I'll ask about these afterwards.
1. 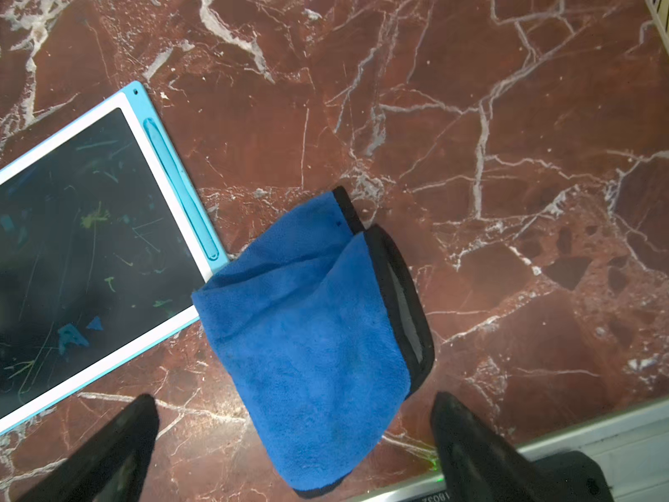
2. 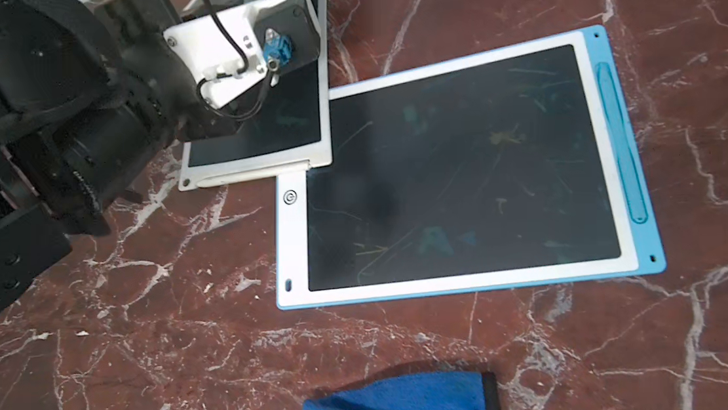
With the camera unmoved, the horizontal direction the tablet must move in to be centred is left.
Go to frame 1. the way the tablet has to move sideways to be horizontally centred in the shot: right.
